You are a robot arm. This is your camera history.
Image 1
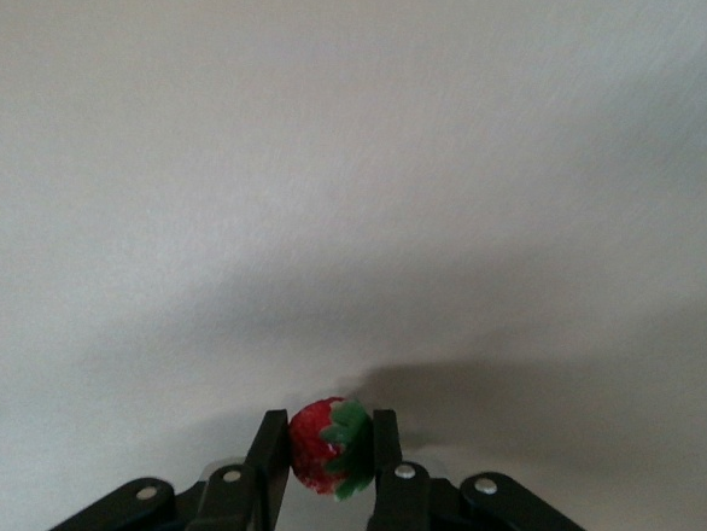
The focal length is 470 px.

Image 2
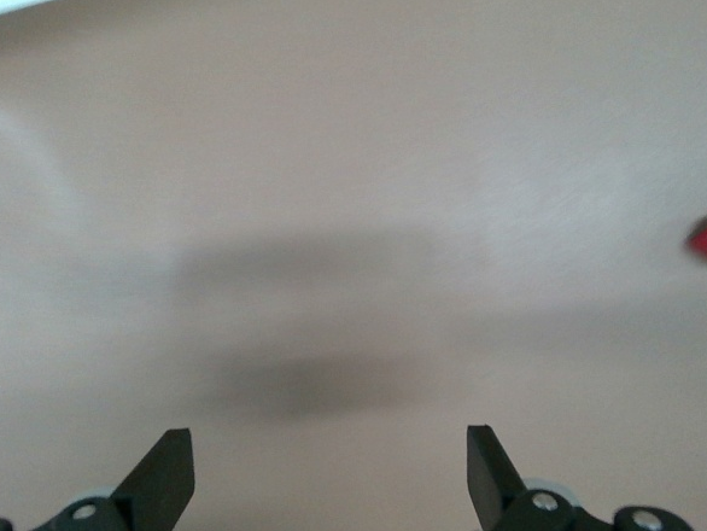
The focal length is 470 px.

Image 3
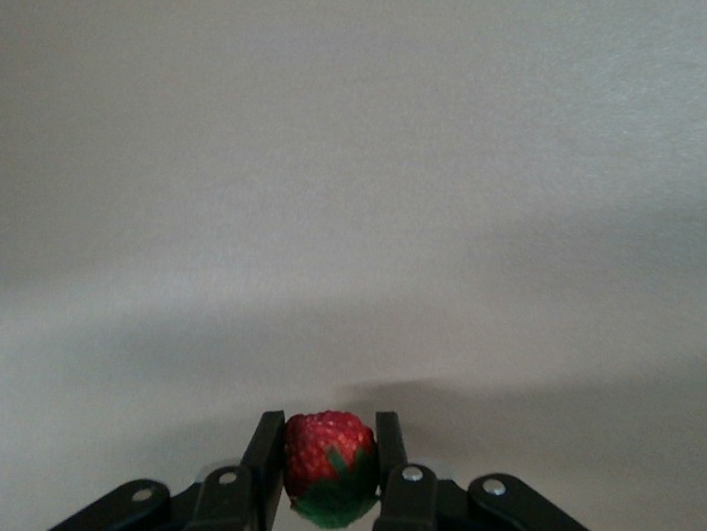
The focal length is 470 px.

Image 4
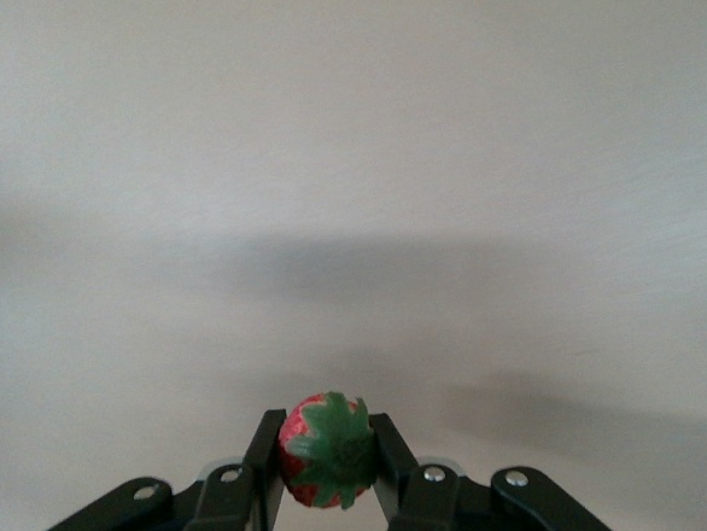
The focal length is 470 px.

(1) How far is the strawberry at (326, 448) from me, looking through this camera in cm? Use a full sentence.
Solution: The distance between the lens and the strawberry at (326, 448) is 13.4 centimeters.
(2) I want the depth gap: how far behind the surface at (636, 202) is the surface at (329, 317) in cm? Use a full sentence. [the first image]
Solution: Compared with the surface at (636, 202), the surface at (329, 317) is farther from the lens by 4.1 centimeters.
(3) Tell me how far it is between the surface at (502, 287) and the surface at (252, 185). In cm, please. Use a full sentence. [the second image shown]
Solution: A string stretched from the surface at (502, 287) to the surface at (252, 185) would measure 17.1 centimeters.
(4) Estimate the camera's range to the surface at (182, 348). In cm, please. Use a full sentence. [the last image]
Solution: From the look of it, the surface at (182, 348) is 27.7 centimeters from the camera.
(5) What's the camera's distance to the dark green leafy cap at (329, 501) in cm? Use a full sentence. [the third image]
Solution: The depth of the dark green leafy cap at (329, 501) is 12.9 centimeters.
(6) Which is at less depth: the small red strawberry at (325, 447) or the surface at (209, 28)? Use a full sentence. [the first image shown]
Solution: Between the small red strawberry at (325, 447) and the surface at (209, 28), the one more in the foreground is the small red strawberry at (325, 447).
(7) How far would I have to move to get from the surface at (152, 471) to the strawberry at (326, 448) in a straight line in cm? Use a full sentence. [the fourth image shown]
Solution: In the real scene, the surface at (152, 471) and the strawberry at (326, 448) are separated by 20.8 centimeters, point to point.
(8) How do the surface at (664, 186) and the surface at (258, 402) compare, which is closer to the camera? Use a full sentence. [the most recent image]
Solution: The nearer to the camera, of the surface at (664, 186) and the surface at (258, 402), is the surface at (664, 186).
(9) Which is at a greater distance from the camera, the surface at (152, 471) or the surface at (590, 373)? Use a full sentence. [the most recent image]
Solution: Of the surface at (152, 471) and the surface at (590, 373), the one farther from the camera is the surface at (152, 471).
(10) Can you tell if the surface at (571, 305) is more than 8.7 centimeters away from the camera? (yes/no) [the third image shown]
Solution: Yes
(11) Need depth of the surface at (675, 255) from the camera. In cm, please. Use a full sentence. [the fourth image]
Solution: The estimated depth of the surface at (675, 255) from the camera is 18.6 centimeters.
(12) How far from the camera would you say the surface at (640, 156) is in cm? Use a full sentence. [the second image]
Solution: The distance from the camera to the surface at (640, 156) is 27.6 centimeters.
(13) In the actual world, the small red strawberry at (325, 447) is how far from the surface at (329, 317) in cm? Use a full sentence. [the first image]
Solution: Taking depth into account, the small red strawberry at (325, 447) and the surface at (329, 317) are 4.9 centimeters apart.
